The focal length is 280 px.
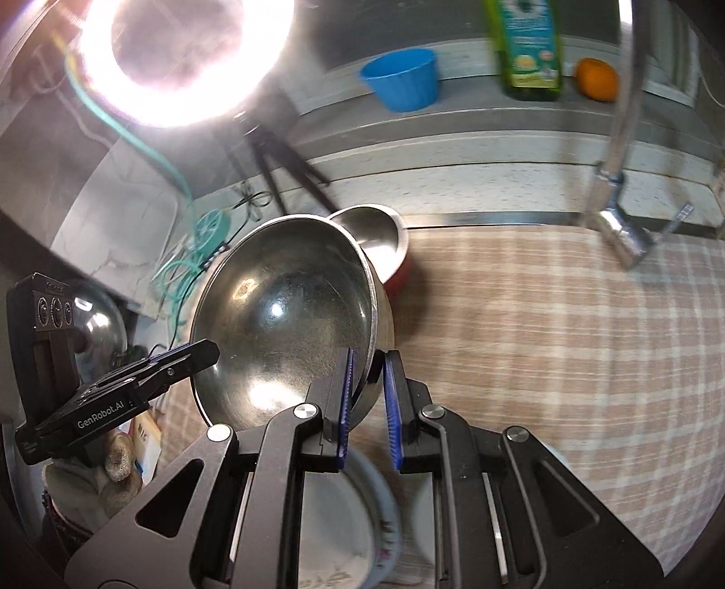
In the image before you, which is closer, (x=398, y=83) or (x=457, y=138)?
(x=398, y=83)

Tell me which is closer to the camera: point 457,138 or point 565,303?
point 565,303

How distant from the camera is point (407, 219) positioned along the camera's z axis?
32.5 centimetres

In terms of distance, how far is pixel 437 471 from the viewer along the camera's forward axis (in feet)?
0.207

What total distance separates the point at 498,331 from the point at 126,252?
665 millimetres

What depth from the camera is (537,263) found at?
212 millimetres

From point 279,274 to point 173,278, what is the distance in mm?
514

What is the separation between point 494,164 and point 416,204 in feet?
0.399

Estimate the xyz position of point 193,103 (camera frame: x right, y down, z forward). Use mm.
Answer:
(-177, -200, 203)

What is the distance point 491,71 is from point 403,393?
425 mm

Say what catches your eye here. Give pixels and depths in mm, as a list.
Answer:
- white plate [336, 521]: 172 mm

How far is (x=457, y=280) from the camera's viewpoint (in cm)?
23.9

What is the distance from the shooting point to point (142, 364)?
15.3 cm

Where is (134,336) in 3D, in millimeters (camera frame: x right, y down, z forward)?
(-578, 111, 534)

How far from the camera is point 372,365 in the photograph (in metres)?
0.111

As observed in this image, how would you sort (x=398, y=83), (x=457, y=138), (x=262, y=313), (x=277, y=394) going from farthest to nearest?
1. (x=457, y=138)
2. (x=398, y=83)
3. (x=262, y=313)
4. (x=277, y=394)

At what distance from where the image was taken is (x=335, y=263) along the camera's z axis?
6.22 inches

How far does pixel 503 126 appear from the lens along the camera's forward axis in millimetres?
260
